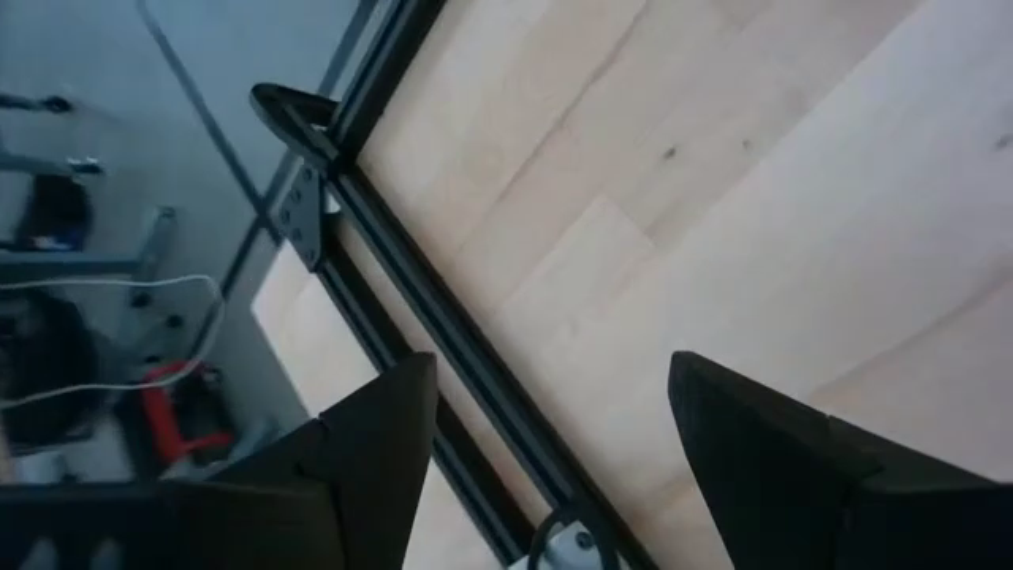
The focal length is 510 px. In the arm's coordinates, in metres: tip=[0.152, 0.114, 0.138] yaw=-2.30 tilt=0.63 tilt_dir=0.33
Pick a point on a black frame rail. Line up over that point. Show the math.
Black frame rail: at (322, 127)
Going straight down, the gripper lands at: (709, 314)
Error right in the image: about -0.267 m
Error up in the image: about 0.122 m
Image right, in the arm's axes = (cos(yaw), sin(yaw)) = (cos(-2.30), sin(-2.30)) = (-0.666, -0.746)
Image up, in the arm's axes = (-sin(yaw), cos(yaw)) = (0.746, -0.666)
Move = error right * image right + error up * image up = -0.267 * (-0.666, -0.746) + 0.122 * (0.746, -0.666) = (0.269, 0.118) m
New position = tip + move = (0.152, 0.114) + (0.269, 0.118) = (0.421, 0.232) m
Distance to move = sqrt(0.269^2 + 0.118^2) = 0.294 m
Lined up already (within 0.02 m)? 0.294 >= 0.02, so no
